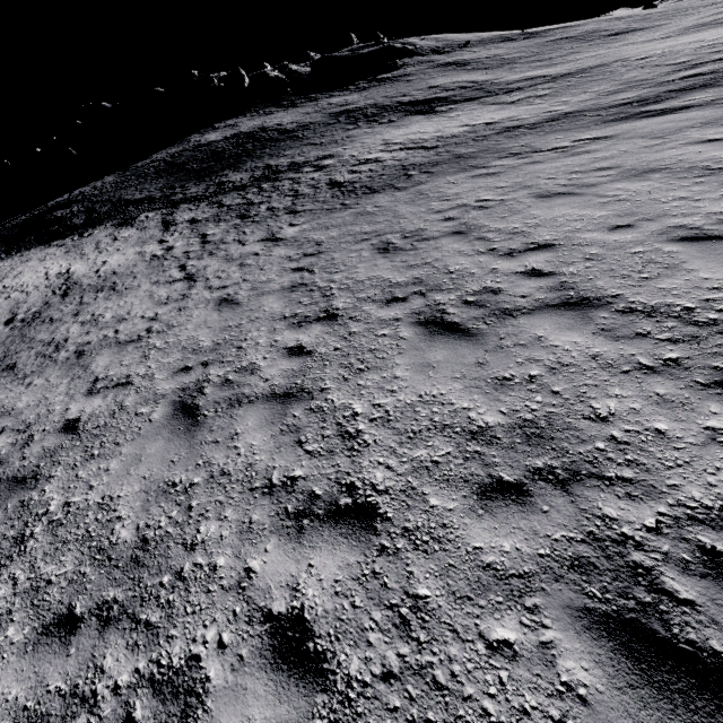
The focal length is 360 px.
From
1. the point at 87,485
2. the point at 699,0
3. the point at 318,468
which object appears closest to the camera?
the point at 318,468

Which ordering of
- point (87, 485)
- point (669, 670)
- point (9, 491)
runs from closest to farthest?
point (669, 670), point (87, 485), point (9, 491)

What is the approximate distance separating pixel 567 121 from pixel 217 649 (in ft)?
65.9

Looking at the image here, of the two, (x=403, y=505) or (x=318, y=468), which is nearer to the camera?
(x=403, y=505)

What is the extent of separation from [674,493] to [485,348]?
7.97 ft

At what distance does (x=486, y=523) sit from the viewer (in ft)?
9.59

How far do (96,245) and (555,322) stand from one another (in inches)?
979

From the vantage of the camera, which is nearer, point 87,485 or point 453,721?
point 453,721

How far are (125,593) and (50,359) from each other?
8.59 metres

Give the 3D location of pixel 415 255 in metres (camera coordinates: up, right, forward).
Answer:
(2.33, 1.18, 7.97)

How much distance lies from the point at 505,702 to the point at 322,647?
1.21 meters

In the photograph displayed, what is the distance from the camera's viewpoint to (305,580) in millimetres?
2977

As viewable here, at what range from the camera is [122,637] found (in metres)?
3.03

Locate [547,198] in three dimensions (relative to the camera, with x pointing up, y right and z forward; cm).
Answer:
(387, 441, 857)

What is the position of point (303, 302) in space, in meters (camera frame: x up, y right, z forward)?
(1.26, -1.23, 7.66)

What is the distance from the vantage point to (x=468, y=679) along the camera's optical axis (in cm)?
221

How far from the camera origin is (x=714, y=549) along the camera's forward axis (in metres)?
2.37

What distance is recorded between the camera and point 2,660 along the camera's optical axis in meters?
3.17

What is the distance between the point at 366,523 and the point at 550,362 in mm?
2750

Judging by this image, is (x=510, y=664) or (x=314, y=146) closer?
(x=510, y=664)

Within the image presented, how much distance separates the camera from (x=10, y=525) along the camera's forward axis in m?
4.56

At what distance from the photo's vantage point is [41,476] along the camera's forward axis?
5.25m

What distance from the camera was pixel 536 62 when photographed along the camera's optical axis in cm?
3634
